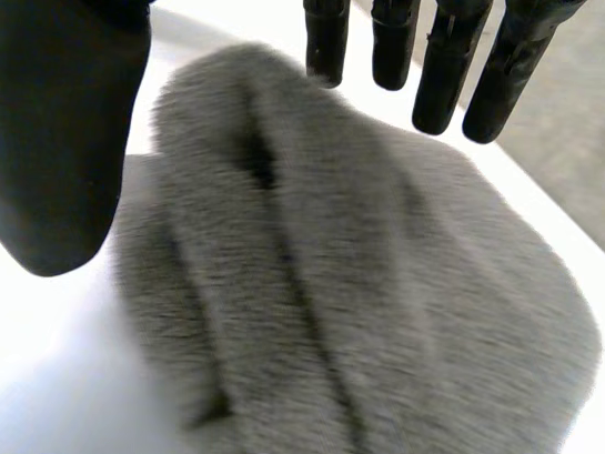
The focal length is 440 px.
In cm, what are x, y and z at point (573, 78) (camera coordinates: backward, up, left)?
(-56.3, 19.8, -36.0)

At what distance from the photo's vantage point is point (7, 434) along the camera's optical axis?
7.94 inches

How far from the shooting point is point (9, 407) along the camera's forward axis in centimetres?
20.6

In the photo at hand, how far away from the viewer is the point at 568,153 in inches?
22.68

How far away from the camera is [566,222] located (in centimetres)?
55.8

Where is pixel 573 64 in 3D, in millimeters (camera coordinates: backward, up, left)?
(-562, 215, -359)

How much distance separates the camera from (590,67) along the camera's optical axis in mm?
549

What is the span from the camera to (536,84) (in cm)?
59.5

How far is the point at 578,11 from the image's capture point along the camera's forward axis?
21.67 inches

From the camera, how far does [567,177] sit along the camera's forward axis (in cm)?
58.0

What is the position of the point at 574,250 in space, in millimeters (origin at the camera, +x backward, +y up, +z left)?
(-510, -28, -324)

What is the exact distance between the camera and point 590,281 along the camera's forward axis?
0.469 meters
